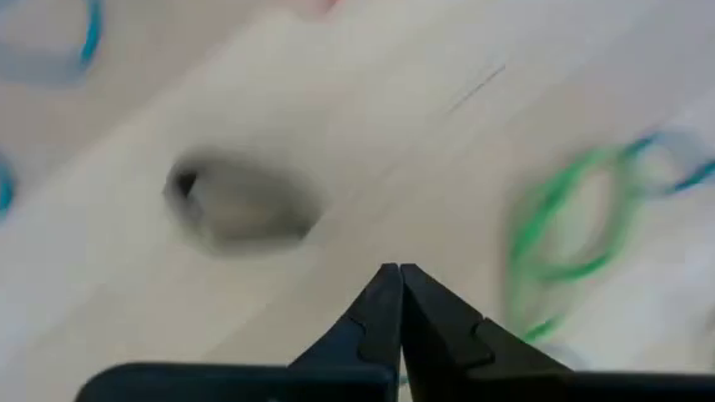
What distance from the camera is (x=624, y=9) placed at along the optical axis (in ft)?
0.59

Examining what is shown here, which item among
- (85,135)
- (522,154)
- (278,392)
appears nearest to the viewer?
(278,392)

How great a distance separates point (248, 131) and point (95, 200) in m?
0.07

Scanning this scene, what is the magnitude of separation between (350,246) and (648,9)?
6.62 inches

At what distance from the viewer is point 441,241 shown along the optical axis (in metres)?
0.18

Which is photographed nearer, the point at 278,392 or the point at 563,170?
the point at 278,392

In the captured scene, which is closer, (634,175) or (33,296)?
(33,296)

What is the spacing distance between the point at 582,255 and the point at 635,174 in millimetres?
45

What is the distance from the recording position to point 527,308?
19.3 cm

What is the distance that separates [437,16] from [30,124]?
0.17 meters

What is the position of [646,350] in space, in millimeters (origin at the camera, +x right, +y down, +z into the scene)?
(149, 77, 206)

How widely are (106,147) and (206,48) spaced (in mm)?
55

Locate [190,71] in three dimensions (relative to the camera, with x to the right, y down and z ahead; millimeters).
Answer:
(-65, -50, 157)

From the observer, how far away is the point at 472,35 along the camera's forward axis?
172 mm

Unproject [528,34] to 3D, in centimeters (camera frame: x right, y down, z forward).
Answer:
(7.3, -7.1, 17.5)

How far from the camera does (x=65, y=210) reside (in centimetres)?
15.6

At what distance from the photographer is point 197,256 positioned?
6.54 inches

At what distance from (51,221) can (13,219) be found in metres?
0.01

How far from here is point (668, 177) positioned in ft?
0.64

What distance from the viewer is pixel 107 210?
0.16 meters

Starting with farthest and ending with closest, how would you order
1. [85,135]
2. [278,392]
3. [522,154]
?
[522,154], [85,135], [278,392]

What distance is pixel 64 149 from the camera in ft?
0.50
